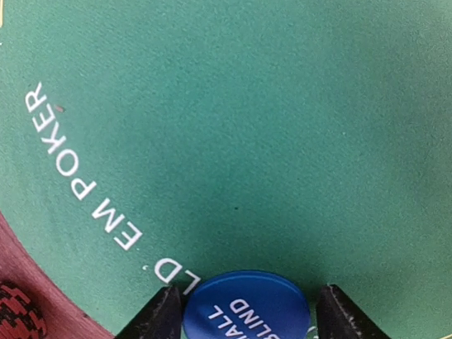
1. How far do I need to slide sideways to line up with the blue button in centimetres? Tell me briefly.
From here, 0.2 cm left.
